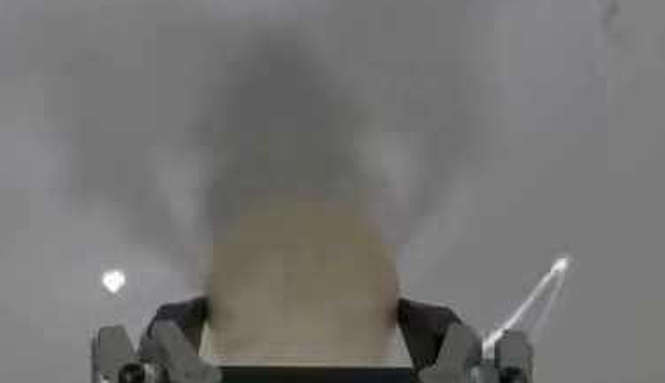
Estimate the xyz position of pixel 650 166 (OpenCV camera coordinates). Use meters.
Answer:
(0.156, -0.013, 0.300)

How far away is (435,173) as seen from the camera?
270 mm

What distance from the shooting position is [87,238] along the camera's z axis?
0.234 metres

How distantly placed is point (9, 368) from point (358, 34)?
204 mm

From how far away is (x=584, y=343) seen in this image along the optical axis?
29.8 cm

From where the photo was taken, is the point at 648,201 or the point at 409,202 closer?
the point at 409,202

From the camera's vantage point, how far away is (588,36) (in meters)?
0.273

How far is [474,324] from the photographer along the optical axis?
282mm

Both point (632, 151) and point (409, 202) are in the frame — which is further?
point (632, 151)

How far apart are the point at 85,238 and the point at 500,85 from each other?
0.197m

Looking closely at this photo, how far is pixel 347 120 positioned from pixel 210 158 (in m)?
0.063

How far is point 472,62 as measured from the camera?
269 millimetres

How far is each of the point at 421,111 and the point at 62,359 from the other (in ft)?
0.621

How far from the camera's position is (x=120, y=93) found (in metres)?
0.232

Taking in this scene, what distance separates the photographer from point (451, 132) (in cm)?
27.0

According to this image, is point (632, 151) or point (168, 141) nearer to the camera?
point (168, 141)

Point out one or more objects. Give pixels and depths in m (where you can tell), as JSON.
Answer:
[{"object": "bun", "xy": [299, 273]}, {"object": "plate", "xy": [21, 113], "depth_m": 0.223}]

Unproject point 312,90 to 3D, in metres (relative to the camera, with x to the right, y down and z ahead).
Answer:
(-0.009, -0.045, 0.253)
